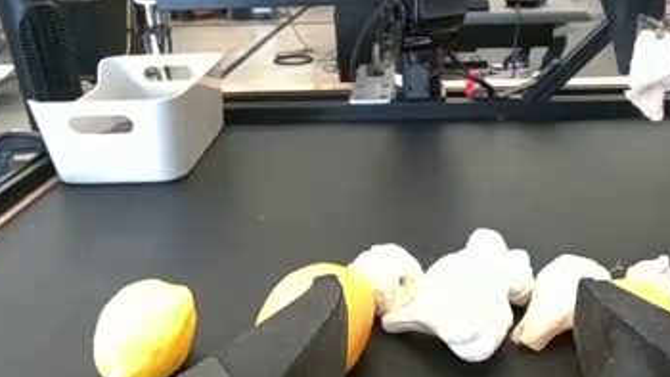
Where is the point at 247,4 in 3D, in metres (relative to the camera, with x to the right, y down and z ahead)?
(-0.146, -0.317, 1.099)

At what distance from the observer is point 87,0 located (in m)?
3.02

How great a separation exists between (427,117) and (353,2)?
0.40m

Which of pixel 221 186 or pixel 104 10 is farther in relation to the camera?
pixel 104 10

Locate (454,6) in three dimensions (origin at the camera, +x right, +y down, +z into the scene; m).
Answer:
(0.134, -0.202, 0.679)

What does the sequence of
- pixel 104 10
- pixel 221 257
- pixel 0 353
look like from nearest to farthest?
pixel 0 353, pixel 221 257, pixel 104 10

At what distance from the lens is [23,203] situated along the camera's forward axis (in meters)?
0.60

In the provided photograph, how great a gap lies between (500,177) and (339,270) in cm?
27.8

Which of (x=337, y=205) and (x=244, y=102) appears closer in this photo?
(x=337, y=205)

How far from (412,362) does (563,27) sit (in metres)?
0.85

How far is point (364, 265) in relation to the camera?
37.4cm

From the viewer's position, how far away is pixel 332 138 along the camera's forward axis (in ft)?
2.33

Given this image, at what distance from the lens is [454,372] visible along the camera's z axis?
0.34 metres

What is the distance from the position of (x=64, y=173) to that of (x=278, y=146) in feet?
0.69

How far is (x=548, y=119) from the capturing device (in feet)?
2.35

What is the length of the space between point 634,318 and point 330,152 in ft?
1.95

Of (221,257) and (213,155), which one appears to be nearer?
(221,257)

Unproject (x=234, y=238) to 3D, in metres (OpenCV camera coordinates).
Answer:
(-0.078, 0.040, 0.506)

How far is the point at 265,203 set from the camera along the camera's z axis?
560 millimetres

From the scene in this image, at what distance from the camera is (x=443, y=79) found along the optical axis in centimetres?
79.5

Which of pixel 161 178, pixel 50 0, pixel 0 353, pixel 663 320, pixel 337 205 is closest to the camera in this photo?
pixel 663 320

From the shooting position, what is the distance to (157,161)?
0.62 meters

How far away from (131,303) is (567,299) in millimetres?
241
